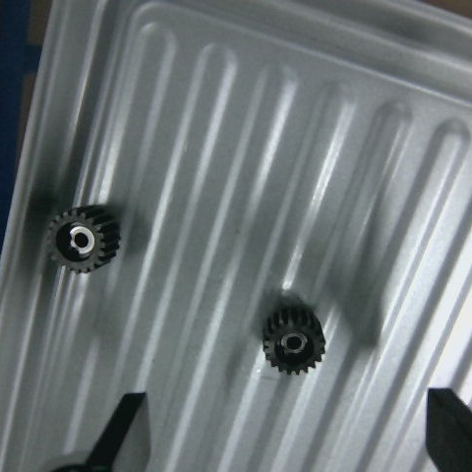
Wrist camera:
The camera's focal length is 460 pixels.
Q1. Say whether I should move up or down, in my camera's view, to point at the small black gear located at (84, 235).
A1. up

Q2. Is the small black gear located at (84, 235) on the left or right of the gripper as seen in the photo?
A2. left

